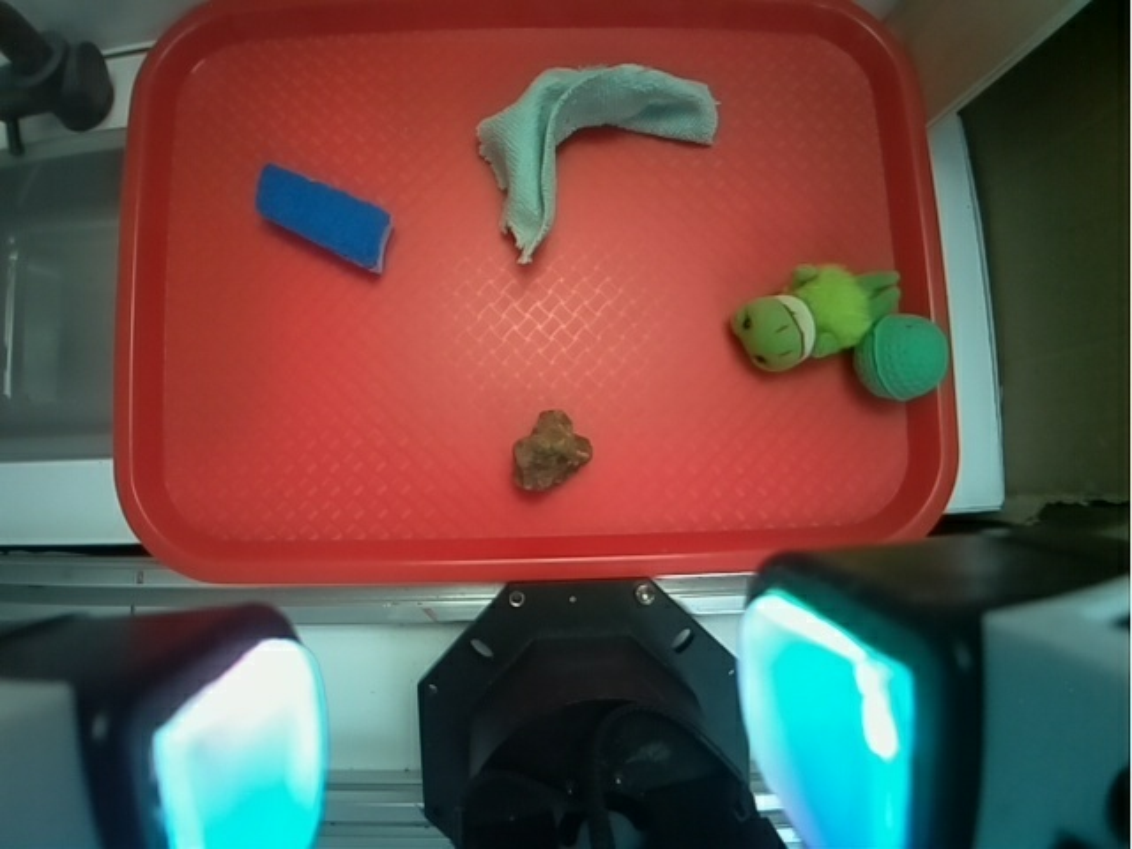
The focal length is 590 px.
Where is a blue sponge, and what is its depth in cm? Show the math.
Location: (322, 216)
Endpoints: (312, 243), (335, 190)
Size in pixels = sqrt((335 - 312)^2 + (243 - 190)^2) = 58 px
True size: about 2.7 cm
Distance from the camera = focal length * true size / size in pixels = 590 * 2.7 / 58 = 27.5 cm
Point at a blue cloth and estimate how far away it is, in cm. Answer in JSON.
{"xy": [575, 122], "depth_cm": 26.9}
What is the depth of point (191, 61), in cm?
27.8
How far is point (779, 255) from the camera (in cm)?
28.4
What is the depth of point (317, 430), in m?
0.272
